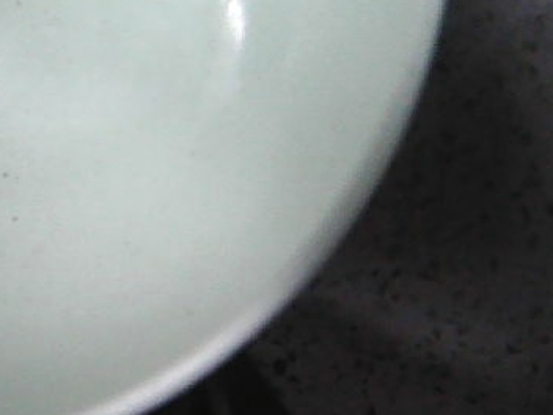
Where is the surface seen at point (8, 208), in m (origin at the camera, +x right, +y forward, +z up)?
(-0.046, 0.128, 0.000)

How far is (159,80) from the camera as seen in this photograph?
0.135m

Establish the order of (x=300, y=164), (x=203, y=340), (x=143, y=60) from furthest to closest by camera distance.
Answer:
(x=143, y=60) > (x=300, y=164) > (x=203, y=340)

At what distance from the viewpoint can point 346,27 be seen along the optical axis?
0.347 feet

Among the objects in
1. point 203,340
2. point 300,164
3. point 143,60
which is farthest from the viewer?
point 143,60

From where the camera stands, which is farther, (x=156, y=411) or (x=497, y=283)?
(x=497, y=283)

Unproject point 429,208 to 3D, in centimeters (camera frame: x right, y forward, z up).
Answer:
(2.7, 14.1, 0.0)

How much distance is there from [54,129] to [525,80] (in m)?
0.084

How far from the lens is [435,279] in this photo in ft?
0.462

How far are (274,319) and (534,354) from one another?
0.044 metres

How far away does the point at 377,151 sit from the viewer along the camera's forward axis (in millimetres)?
83

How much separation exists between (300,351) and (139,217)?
0.040 m

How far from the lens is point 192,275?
0.108 metres

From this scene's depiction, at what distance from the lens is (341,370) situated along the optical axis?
14.1 cm

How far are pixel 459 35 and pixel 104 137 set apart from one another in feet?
0.217

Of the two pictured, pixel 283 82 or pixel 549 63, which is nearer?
pixel 283 82

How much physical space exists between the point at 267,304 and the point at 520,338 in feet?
0.238

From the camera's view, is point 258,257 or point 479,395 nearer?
point 258,257

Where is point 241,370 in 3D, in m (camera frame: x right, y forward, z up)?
(-0.004, 0.098, -0.020)

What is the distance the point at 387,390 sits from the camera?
0.460 ft

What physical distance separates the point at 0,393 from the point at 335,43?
0.209ft

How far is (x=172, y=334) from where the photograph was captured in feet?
0.316

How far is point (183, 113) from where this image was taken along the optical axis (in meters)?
0.132
